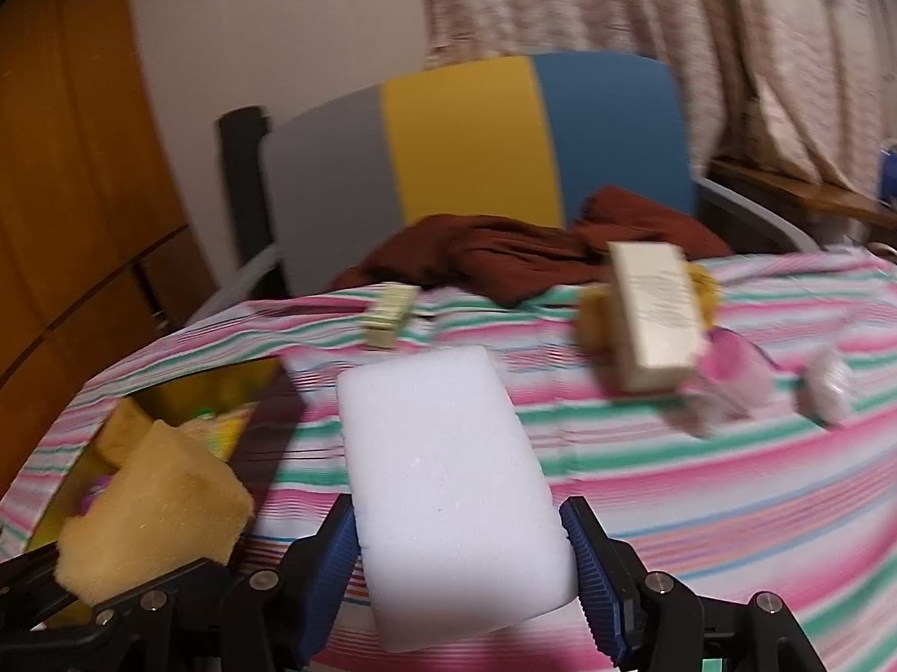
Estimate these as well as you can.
<question>I'd like to know the width of the white foam block at x=450, y=488. In mm, please. A rough figure will do.</question>
<answer>55 mm</answer>
<question>Give me the range from the camera to the small ribbed block at x=388, y=316. In mm, please. A rough figure will do.</question>
<answer>354 mm</answer>
<question>What's the range from the camera to the white foam block at x=450, y=488 (mm)? A rough figure will do.</question>
<answer>109 mm</answer>
<question>Distance, the white foam block at x=450, y=488 to the cream box at x=653, y=319 (mm)? A rough figure will do.</question>
<answer>190 mm</answer>
